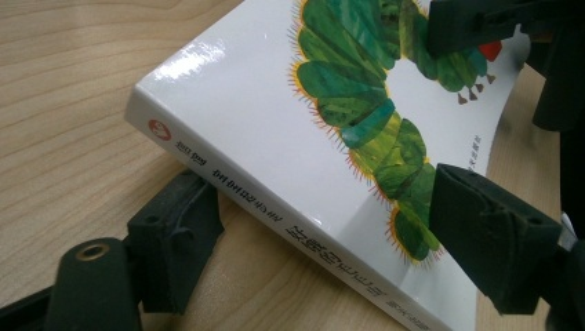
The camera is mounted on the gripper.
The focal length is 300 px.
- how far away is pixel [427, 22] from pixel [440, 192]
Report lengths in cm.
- 10.4 centimeters
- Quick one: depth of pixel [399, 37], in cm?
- 12.9 centimeters
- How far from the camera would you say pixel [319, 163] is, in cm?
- 8.5 centimeters
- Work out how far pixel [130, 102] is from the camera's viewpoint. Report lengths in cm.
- 7.1 centimeters
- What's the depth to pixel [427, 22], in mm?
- 149 millimeters
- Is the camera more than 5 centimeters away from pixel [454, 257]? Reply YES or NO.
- YES
